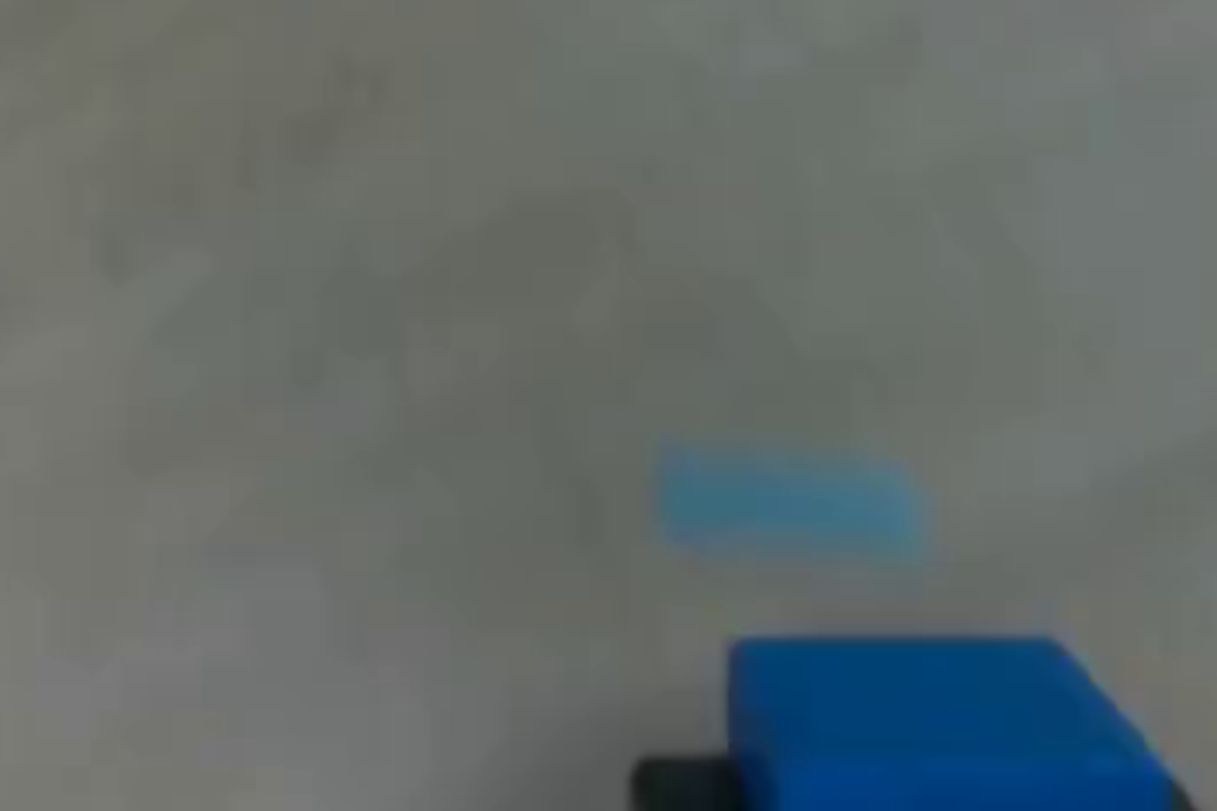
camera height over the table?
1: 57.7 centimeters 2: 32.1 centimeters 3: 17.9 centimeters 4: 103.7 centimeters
3
